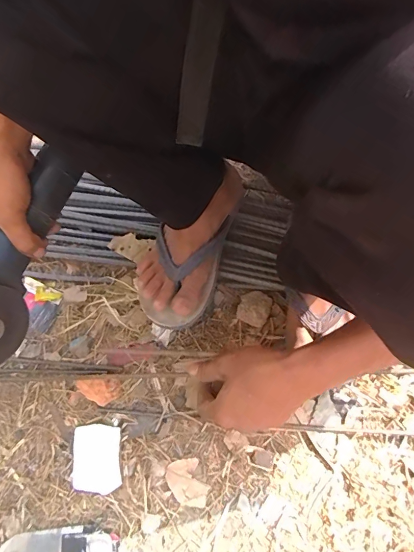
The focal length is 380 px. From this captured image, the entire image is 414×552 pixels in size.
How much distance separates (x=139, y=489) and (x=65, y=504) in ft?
0.280

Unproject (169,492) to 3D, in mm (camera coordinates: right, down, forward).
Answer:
(-43, 245, 434)

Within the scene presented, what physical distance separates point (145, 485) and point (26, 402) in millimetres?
190

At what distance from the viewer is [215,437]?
461 mm

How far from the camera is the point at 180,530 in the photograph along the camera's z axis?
16.30 inches

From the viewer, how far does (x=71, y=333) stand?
21.29 inches

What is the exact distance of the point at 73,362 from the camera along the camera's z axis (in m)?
0.520

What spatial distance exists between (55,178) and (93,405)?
0.931 feet

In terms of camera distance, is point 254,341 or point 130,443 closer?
point 130,443

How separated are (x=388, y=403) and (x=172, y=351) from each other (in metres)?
0.276

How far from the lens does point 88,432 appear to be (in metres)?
0.465

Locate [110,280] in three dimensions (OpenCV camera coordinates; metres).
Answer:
(-0.143, 0.007, 0.568)

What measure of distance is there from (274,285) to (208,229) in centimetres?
11.8

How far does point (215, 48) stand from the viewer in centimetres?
28.1

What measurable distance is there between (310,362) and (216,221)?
24.1cm

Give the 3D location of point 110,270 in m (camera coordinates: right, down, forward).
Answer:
(-0.146, -0.009, 0.583)

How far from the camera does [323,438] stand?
444 millimetres

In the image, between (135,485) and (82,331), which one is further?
(82,331)

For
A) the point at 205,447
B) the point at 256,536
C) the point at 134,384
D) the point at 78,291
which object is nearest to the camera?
the point at 256,536

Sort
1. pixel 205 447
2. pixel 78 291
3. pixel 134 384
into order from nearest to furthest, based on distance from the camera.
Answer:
pixel 205 447
pixel 134 384
pixel 78 291

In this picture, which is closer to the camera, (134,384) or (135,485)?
(135,485)

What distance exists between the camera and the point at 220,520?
41.4 centimetres

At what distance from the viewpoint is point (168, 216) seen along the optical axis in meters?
0.452
